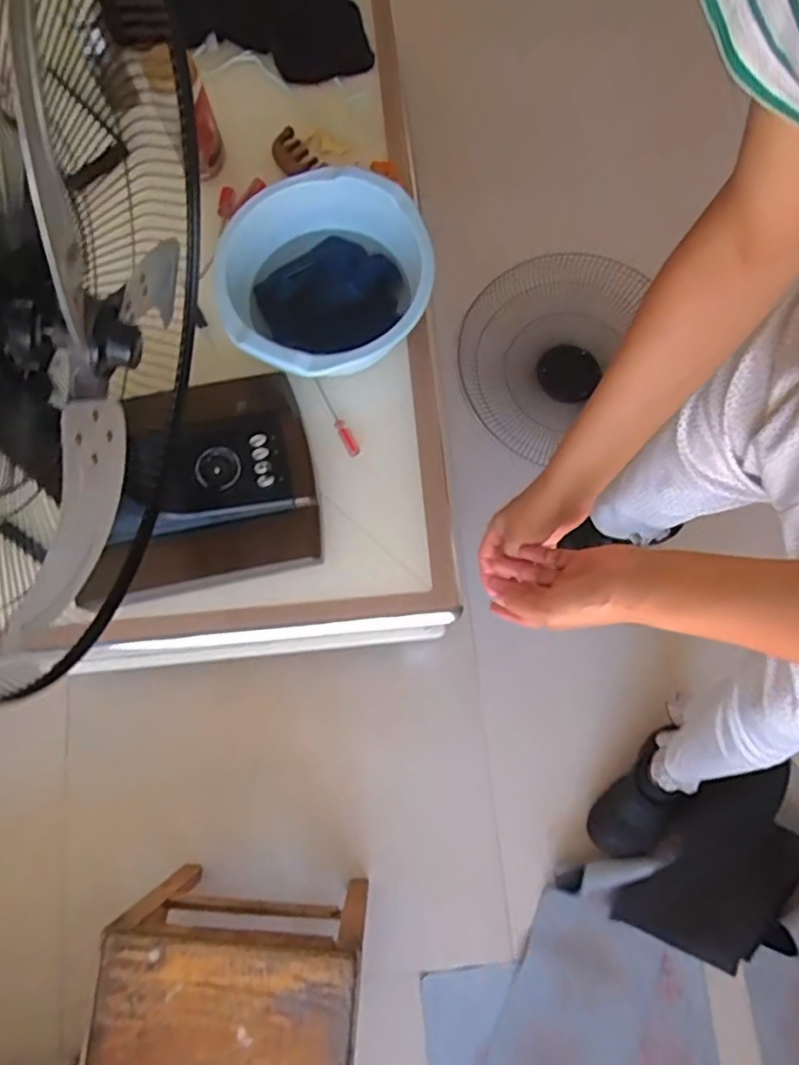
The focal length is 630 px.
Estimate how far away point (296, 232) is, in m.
0.759
